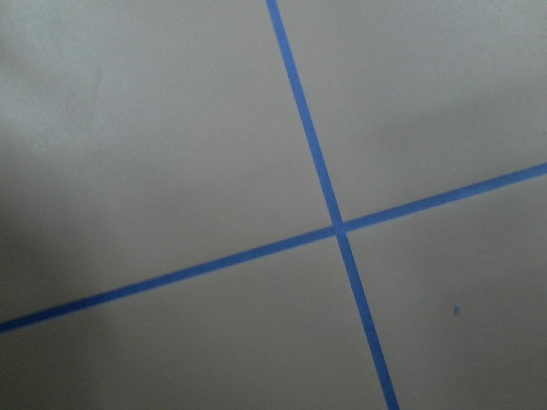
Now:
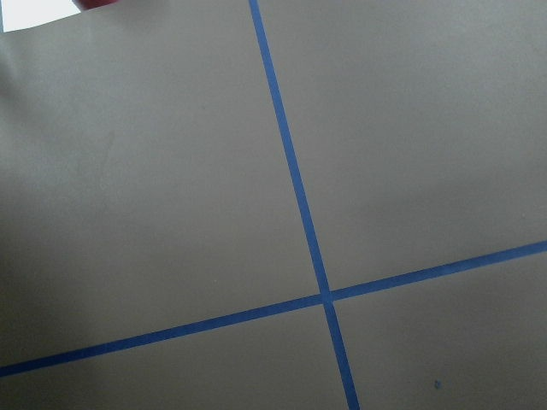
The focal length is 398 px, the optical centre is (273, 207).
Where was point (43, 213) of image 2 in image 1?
[34, 159]
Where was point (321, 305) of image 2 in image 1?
[334, 237]
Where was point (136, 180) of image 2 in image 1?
[129, 118]
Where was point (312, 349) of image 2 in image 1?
[327, 282]
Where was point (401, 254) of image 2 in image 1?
[417, 180]
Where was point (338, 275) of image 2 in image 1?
[350, 205]
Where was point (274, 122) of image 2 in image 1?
[275, 45]
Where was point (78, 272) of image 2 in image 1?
[77, 218]
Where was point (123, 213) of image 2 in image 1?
[119, 154]
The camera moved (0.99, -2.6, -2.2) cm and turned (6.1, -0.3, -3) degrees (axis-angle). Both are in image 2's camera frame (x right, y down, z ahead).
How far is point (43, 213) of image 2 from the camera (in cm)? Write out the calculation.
Same point in image 1: (34, 159)
Lens distortion: small
Without the rotation = (34, 159) rotated by (-6.1, 0.3, 3) degrees = (41, 189)
Shift in y = 189 - 213 = -24 px
Pixels from centre = 189 - 207 = -18 px
Depth = (focal length * move down - pixels from centre * move ahead) / shift = (398 * (-2.6) - (-18) * (-2.2)) / (-24) = (-1034.8 - 39.6) / (-24) = -1074.4 / (-24) = 44.8 cm
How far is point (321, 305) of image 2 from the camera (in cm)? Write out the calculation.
Same point in image 1: (334, 237)
Lens distortion: small
Without the rotation = (334, 237) rotated by (-6.1, 0.3, 3) degrees = (334, 283)
Shift in y = 283 - 305 = -22 px
Pixels from centre = 283 - 207 = 76 px
Depth = (focal length * move down - pixels from centre * move ahead) / shift = (398 * (-2.6) - 76 * (-2.2)) / (-22) = (-1034.8 - (-167.2)) / (-22) = -867.6 / (-22) = 39.4 cm
